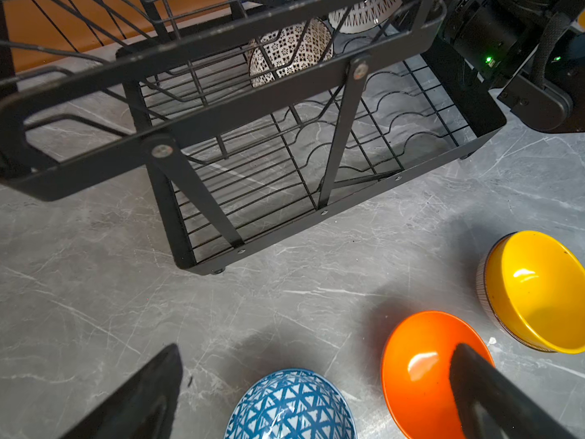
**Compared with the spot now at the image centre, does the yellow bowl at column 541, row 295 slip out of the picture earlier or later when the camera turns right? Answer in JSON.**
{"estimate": "later"}

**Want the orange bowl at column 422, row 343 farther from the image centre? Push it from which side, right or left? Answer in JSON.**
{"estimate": "left"}

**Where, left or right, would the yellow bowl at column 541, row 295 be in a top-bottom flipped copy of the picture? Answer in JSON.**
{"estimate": "right"}

